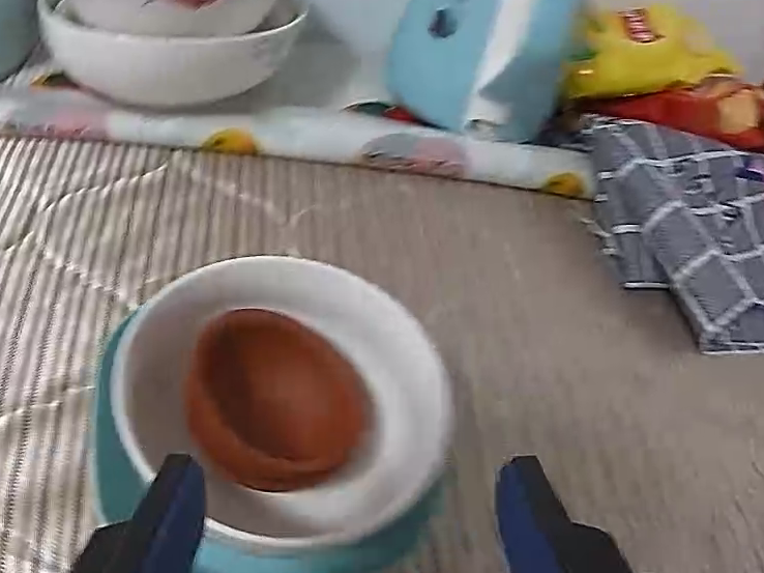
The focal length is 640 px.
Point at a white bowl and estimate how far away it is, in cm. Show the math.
Location: (370, 327)
Edges: (153, 297), (413, 504)
Size in the image = √((413 - 153)² + (504 - 297)²) = 332 px
True size ≈ 12.3 cm
Distance from the camera = focal length × true size / size in the image = 640 × 12.3 / 332 = 23.7 cm
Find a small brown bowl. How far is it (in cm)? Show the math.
Location: (277, 407)
Edges: (196, 348), (348, 458)
Size in the image = √((348 - 196)² + (458 - 348)²) = 188 px
True size ≈ 7.0 cm
Distance from the camera = focal length × true size / size in the image = 640 × 7.0 / 188 = 23.8 cm
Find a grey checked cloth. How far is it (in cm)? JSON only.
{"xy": [685, 220], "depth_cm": 38.8}
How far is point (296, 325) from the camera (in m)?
0.257
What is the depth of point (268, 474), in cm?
21.5
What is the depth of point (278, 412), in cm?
25.0
